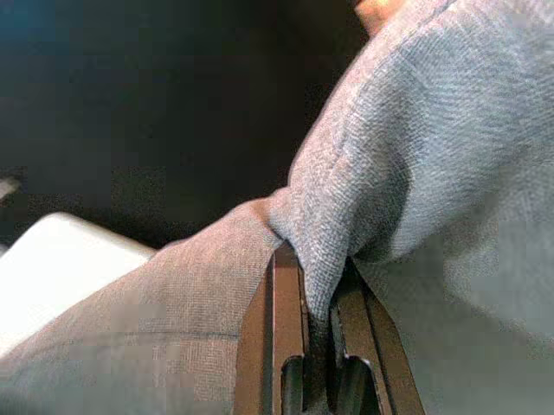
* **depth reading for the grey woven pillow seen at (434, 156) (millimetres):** 73
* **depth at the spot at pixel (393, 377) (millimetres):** 65
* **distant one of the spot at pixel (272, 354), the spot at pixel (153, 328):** spot at pixel (153, 328)
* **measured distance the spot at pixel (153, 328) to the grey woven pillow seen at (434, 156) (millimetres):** 98
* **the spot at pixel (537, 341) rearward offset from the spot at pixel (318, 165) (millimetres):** 25
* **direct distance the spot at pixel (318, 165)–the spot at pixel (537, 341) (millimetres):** 88
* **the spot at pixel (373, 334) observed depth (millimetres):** 72
